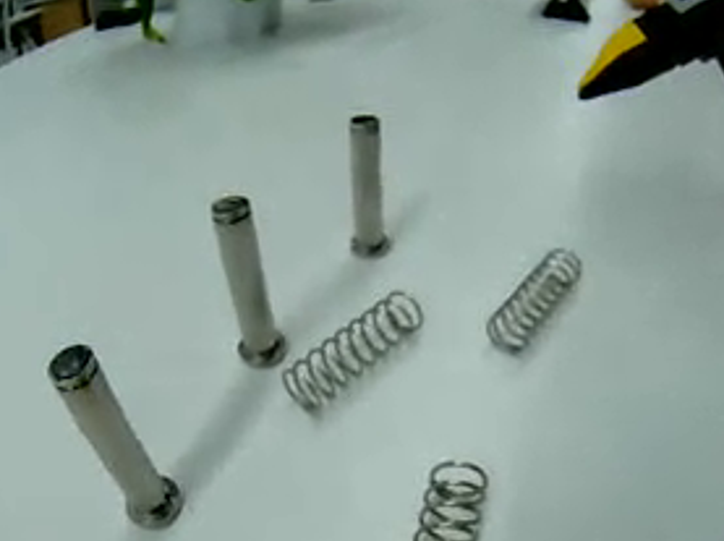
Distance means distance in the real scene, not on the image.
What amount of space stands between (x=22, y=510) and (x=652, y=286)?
256 mm

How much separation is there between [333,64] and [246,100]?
11.5 centimetres

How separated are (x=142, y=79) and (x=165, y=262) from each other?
378 mm

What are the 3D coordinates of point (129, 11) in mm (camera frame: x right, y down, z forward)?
(-442, -501, 908)

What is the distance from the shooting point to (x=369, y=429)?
165mm

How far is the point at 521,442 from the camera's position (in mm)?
157

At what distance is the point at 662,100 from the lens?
1.415ft

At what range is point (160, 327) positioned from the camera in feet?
0.69

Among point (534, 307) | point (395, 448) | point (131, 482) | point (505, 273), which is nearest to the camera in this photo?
point (131, 482)

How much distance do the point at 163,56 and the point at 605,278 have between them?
0.59 meters

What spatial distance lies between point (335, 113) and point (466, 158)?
0.12m

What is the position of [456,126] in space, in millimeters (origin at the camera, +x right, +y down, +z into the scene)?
(61, -97, 359)

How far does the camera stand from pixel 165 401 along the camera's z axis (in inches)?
7.03

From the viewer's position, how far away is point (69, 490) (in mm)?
150

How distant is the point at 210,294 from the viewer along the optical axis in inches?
8.85

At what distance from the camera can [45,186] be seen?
1.110 feet

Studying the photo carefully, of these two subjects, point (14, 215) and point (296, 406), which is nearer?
point (296, 406)

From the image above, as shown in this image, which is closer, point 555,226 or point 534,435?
point 534,435

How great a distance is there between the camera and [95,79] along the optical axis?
0.57 m

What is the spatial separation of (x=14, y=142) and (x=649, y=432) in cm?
53.2

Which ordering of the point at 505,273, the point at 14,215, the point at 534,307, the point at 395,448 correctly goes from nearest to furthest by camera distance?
1. the point at 395,448
2. the point at 534,307
3. the point at 505,273
4. the point at 14,215

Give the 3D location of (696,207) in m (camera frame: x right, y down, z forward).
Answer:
(0.187, -0.042, 0.274)

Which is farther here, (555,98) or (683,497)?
(555,98)
